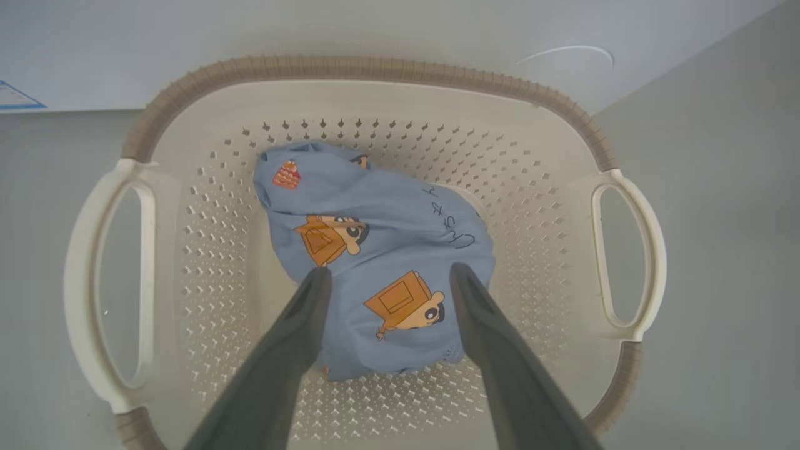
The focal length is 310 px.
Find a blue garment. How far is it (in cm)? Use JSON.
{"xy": [379, 225], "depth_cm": 18.9}
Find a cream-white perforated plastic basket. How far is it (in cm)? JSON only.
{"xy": [479, 132], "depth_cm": 22.4}
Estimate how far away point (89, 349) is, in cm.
10.9
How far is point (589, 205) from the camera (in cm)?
20.9
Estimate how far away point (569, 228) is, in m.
0.23
